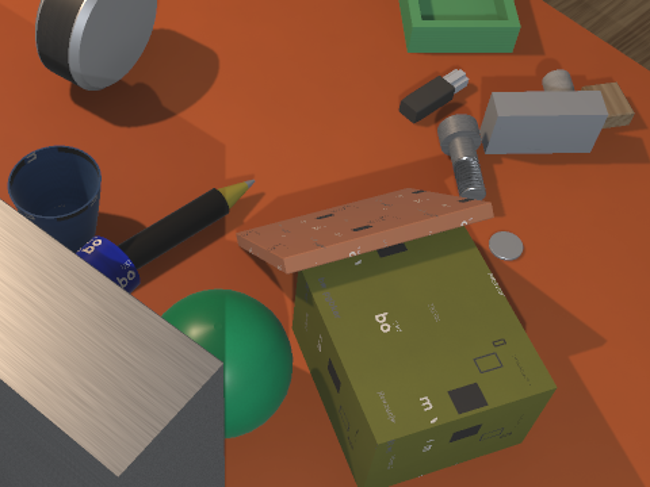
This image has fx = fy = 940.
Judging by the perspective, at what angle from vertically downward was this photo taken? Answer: 35 degrees
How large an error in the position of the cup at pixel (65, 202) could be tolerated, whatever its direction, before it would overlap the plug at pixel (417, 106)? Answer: 0.204 m
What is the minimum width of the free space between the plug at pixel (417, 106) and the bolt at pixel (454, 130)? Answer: 0.017 m
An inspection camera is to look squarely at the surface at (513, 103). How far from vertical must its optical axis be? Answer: 0 degrees
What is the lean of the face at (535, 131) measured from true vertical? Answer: 0 degrees
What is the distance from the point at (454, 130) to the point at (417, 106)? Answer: 0.037 m
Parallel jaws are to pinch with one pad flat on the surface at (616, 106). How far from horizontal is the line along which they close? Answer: 89 degrees
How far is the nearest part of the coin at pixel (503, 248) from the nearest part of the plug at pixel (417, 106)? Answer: 0.095 m
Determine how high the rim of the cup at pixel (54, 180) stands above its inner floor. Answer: 0.043 m
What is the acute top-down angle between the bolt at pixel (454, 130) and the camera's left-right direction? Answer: 85 degrees
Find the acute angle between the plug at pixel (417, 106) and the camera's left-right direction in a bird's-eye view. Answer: 42 degrees
